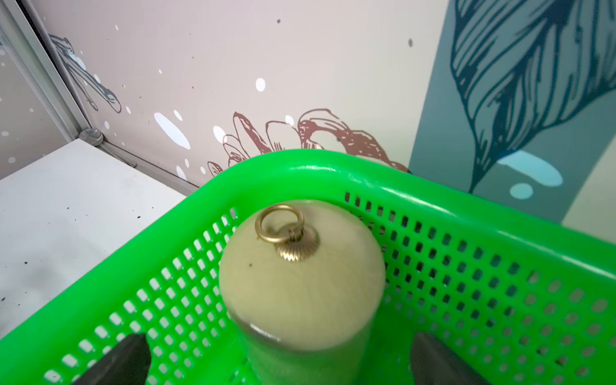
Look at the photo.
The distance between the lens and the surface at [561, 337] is 14.5 cm.
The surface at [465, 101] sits 16.7 cm from the camera.
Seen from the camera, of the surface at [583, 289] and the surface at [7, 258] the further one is the surface at [7, 258].
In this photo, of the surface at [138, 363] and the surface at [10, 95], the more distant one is the surface at [10, 95].
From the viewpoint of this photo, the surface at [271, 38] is 20.2 cm away.
